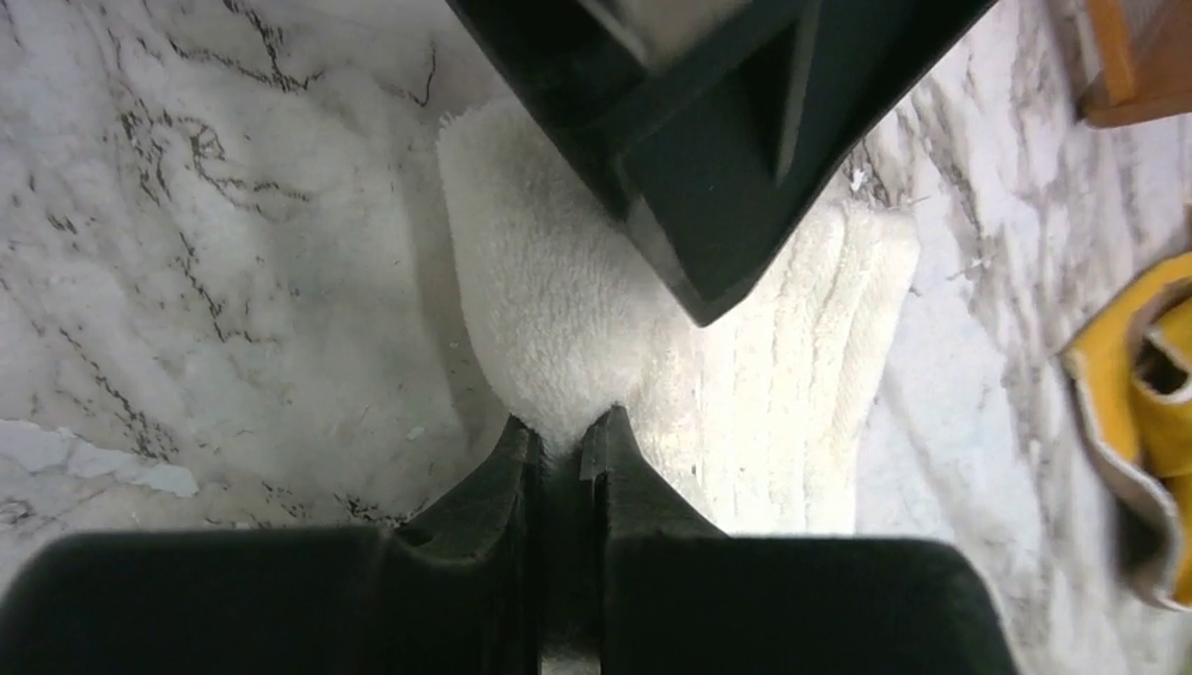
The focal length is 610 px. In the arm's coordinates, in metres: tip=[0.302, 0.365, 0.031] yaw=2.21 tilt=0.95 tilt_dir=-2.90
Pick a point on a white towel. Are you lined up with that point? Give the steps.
White towel: pixel (747, 393)
Going straight down, the gripper lands at: (541, 407)
Error right in the image ~ 0.058 m
Error up in the image ~ 0.002 m
Image right, in the arm's axes = (cos(yaw), sin(yaw)) = (cos(2.21), sin(2.21)) = (-0.597, 0.803)
Image up, in the arm's axes = (-sin(yaw), cos(yaw)) = (-0.803, -0.597)
Move = error right * image right + error up * image up = 0.058 * (-0.597, 0.803) + 0.002 * (-0.803, -0.597) = (-0.036, 0.045) m
New position = tip + move = (0.302, 0.365) + (-0.036, 0.045) = (0.266, 0.410) m
Distance to move = sqrt((-0.036)**2 + 0.045**2) = 0.058 m
Lined up (within 0.02 m)? 0.058 >= 0.02, so no
